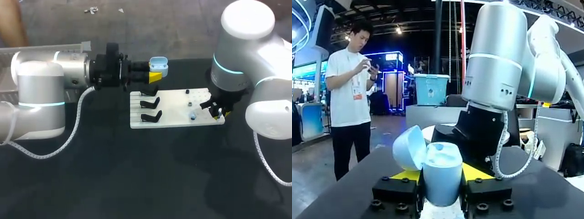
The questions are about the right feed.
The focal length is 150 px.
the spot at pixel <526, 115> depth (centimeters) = 255
